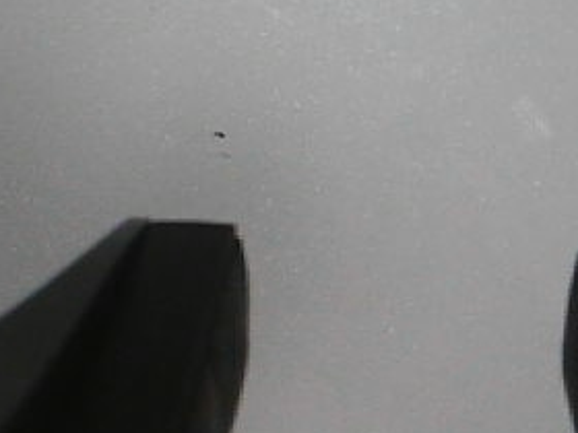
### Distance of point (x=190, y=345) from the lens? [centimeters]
Looks like 9.7 centimeters.

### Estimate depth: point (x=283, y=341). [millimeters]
I'd estimate 282 millimeters.

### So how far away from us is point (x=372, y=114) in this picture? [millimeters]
290 millimeters.

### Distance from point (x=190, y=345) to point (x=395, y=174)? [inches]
It's about 7.7 inches.

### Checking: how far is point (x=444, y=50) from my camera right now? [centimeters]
29.1 centimeters from the camera.

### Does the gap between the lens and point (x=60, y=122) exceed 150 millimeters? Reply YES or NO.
YES.

